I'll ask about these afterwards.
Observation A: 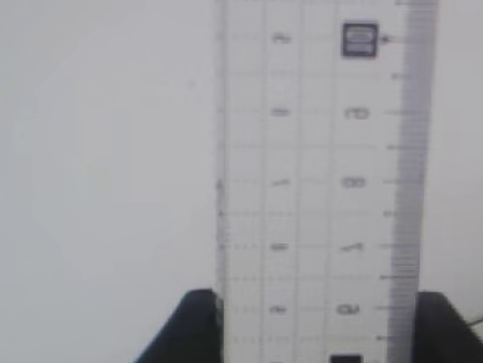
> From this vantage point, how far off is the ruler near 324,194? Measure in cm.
10.3
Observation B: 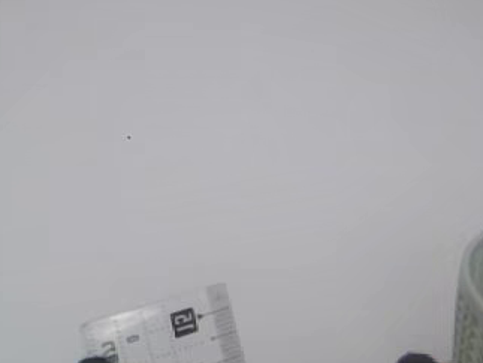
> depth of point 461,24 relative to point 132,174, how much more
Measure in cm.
22.0
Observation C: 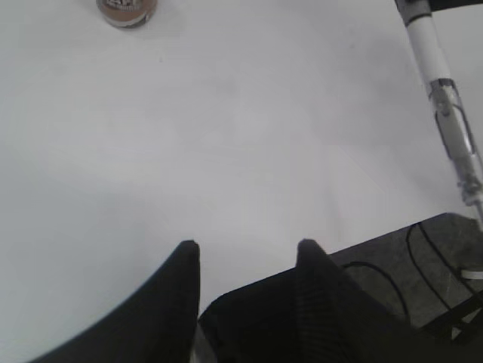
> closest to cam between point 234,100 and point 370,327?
point 370,327
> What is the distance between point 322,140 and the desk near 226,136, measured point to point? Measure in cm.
11.5
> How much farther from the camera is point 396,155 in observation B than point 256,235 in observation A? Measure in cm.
37.0
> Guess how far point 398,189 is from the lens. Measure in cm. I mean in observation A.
10.1
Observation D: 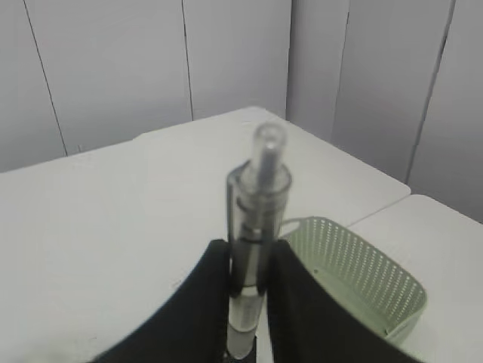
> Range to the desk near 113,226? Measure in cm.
70.1
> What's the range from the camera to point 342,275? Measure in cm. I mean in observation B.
37.5
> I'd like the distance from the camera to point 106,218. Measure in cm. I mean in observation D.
72.1
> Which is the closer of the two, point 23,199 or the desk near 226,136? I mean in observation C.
point 23,199
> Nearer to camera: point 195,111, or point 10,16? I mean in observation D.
point 10,16
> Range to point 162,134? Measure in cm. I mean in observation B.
49.3
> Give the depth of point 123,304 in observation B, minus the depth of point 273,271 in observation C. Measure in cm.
-6.5
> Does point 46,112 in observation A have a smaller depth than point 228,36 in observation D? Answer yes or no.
Yes
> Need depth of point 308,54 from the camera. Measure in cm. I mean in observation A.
9.8
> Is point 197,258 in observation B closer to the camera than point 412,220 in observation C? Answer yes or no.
Yes
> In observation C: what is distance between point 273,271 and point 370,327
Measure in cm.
35.5
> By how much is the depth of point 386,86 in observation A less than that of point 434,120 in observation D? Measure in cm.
82.1
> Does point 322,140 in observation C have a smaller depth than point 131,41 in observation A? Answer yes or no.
Yes
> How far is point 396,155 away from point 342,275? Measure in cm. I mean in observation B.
13.0
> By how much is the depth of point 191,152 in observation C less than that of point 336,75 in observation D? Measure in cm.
79.1
